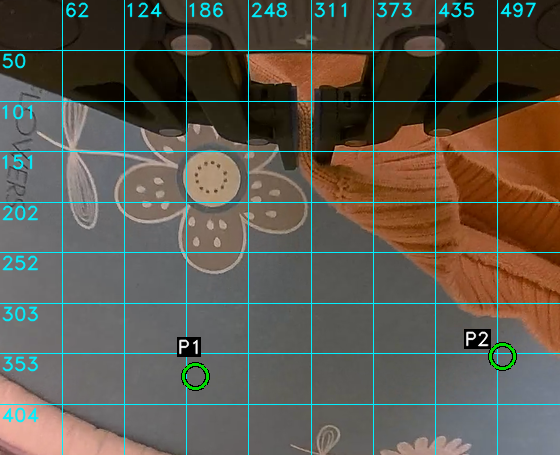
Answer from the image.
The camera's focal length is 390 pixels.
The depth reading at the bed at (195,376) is 16.0 inches.
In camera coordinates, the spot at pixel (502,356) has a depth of 14.6 inches.
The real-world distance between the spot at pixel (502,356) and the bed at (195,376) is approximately 13.4 inches.
